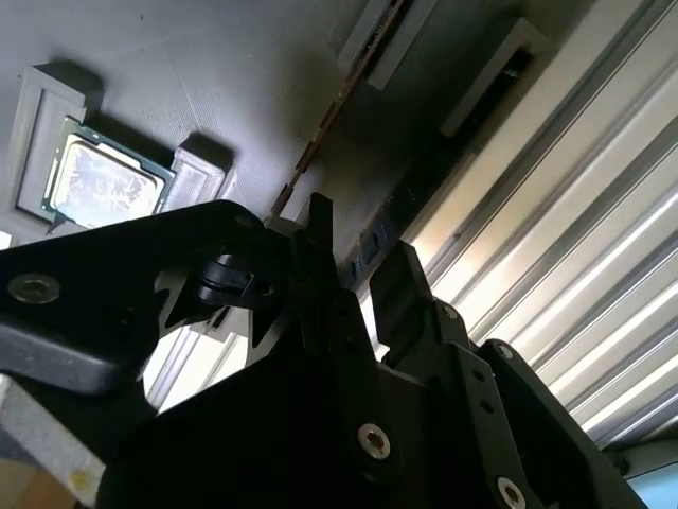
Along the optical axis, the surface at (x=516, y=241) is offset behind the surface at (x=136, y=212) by 1.2 inches.
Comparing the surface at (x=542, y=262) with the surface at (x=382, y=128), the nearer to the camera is the surface at (x=382, y=128).
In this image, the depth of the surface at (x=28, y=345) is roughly 2.3 inches.
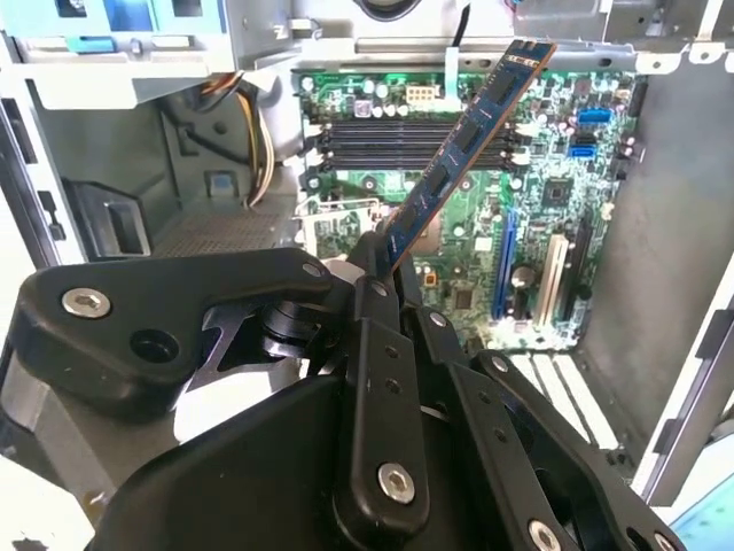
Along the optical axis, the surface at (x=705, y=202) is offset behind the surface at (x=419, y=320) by 5.6 inches.
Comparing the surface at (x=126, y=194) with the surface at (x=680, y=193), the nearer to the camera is the surface at (x=126, y=194).
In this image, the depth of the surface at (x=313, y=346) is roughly 4.5 inches.
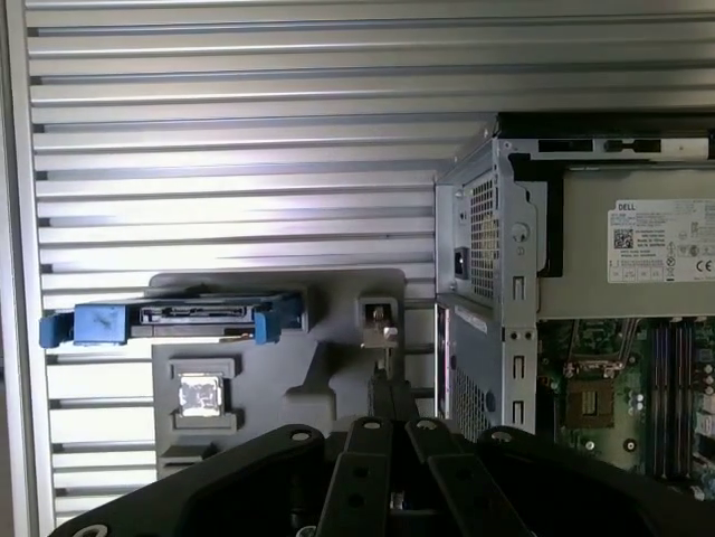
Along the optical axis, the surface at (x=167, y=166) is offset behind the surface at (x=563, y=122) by 6.4 inches.
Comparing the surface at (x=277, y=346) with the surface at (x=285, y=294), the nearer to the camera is the surface at (x=285, y=294).
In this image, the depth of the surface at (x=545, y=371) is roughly 14.6 inches.
